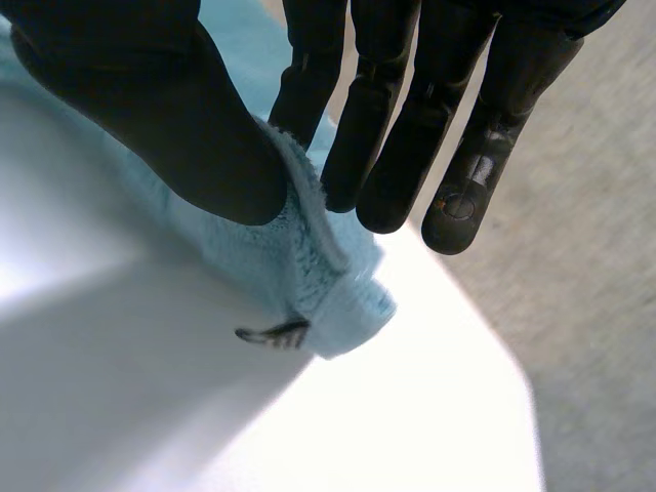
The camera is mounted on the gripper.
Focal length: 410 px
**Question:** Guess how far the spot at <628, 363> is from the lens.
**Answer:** Its depth is about 0.59 m.

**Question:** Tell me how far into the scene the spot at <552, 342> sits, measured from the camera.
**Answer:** Depth: 0.63 m.

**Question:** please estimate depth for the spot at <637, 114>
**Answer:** About 0.52 m.

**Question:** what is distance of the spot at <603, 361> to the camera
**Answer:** Maybe 0.61 m.

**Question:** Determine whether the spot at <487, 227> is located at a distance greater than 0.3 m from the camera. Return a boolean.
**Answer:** true

